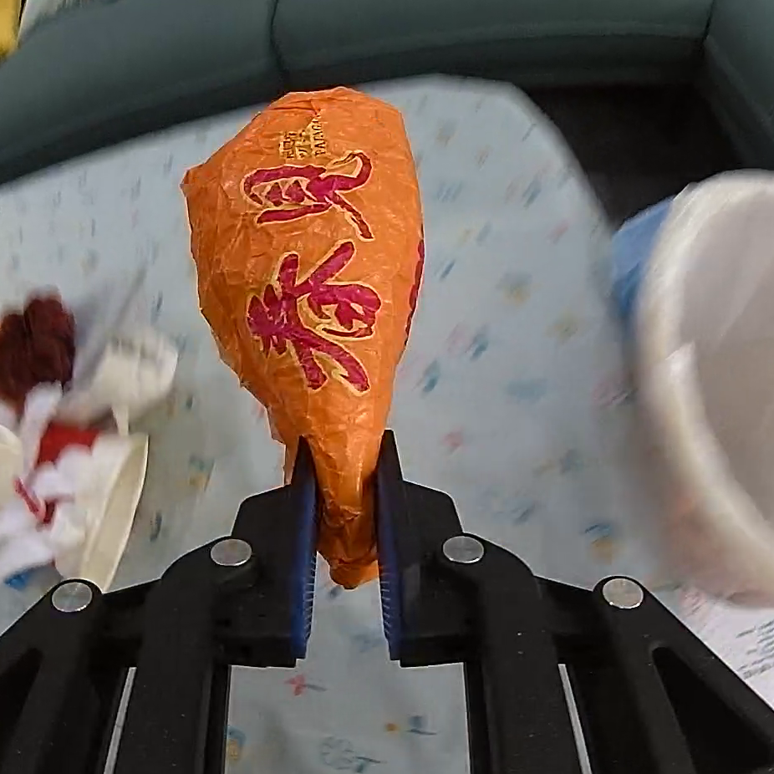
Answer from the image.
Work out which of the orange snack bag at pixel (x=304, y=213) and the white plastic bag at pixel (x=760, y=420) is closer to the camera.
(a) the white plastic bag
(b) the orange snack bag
(b)
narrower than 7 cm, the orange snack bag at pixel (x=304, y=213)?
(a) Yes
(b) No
(a)
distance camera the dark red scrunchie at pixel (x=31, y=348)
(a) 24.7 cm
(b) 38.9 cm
(a)
